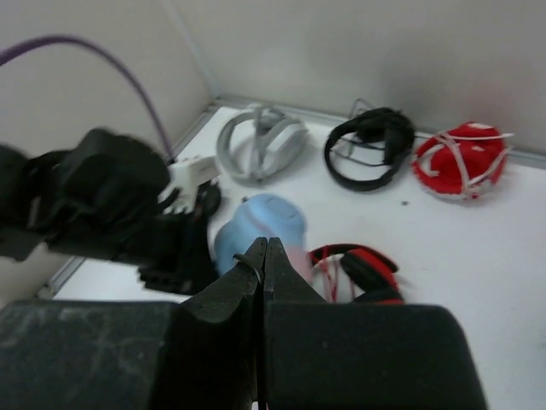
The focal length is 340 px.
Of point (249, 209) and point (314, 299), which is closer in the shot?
point (314, 299)

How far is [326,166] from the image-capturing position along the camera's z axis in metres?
0.663

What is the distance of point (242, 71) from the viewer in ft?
2.840

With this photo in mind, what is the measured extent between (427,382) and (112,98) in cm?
88.8

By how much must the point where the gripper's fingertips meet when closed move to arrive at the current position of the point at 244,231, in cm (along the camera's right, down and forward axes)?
(-3.0, 1.0, 18.8)

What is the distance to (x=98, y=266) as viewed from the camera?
2.356ft

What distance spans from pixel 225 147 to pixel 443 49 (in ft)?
1.500

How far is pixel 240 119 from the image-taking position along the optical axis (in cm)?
76.2

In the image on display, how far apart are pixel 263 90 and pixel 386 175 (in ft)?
1.437

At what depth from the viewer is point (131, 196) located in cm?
26.2

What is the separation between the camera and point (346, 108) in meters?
0.762

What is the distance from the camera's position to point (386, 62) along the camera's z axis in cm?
61.3

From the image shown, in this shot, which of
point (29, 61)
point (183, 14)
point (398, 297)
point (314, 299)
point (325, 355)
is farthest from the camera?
point (183, 14)

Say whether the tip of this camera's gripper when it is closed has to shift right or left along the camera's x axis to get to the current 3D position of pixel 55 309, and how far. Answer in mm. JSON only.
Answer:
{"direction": "left", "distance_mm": 17}

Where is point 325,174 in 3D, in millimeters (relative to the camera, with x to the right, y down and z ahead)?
(92, -57, 690)

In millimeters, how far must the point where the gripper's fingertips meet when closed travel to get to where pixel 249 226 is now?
187

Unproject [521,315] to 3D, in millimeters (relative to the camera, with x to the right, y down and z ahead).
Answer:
(328, 153, 449)

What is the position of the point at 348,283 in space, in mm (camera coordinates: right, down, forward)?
(110, 131, 544)

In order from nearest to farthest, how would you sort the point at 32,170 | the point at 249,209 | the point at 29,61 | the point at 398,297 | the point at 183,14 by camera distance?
the point at 32,170, the point at 249,209, the point at 398,297, the point at 29,61, the point at 183,14

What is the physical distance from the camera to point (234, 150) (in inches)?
31.61

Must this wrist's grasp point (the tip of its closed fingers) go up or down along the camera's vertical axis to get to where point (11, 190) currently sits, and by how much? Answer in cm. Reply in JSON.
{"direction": "up", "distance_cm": 2.7}

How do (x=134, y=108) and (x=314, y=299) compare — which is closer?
(x=314, y=299)

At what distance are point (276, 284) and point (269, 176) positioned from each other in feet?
2.115

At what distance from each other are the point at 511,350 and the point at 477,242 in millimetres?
160

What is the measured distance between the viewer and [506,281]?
1.572 ft

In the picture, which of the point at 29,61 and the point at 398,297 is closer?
the point at 398,297

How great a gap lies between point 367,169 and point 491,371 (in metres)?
0.385
